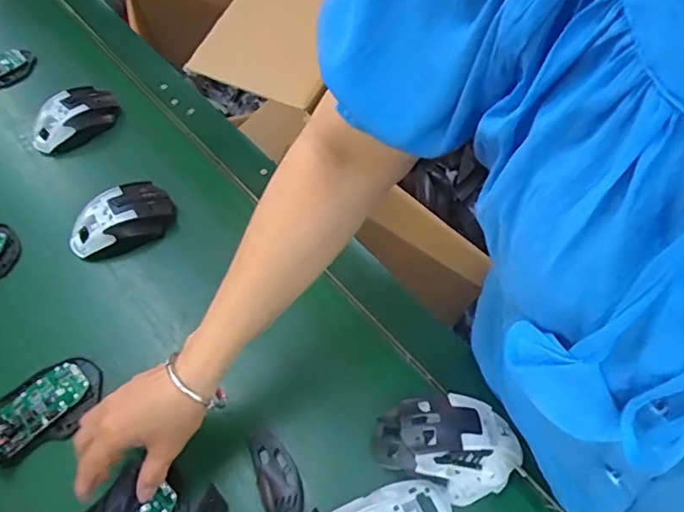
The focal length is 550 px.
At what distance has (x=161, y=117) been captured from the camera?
0.727 meters

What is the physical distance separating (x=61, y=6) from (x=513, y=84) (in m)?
0.873

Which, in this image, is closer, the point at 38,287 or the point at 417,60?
the point at 417,60

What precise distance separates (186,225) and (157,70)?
300 millimetres

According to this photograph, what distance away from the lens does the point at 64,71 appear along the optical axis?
777 mm

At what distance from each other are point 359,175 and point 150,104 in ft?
1.482

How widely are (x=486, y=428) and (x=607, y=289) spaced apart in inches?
10.84

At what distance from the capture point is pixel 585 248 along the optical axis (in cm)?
20.1

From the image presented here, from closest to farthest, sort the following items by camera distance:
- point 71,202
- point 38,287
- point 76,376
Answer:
point 76,376
point 38,287
point 71,202

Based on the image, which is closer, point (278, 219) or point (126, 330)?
point (278, 219)

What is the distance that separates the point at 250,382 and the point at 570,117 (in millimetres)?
426

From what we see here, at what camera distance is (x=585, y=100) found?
18.3cm

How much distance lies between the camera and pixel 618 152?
0.599 ft

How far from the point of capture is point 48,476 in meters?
0.483

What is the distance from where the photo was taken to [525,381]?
0.246 metres

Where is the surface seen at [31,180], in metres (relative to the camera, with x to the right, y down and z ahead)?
(-0.388, -0.095, 0.681)

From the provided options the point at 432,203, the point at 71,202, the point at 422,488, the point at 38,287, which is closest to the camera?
the point at 422,488

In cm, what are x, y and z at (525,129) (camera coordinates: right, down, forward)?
(7.1, -4.9, 21.4)

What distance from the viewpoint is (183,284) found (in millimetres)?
582

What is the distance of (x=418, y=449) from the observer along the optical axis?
0.429 metres

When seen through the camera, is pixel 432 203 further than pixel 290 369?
Yes

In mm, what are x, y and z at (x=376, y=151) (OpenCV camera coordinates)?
(25, -75, 393)

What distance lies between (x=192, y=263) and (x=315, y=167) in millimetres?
261
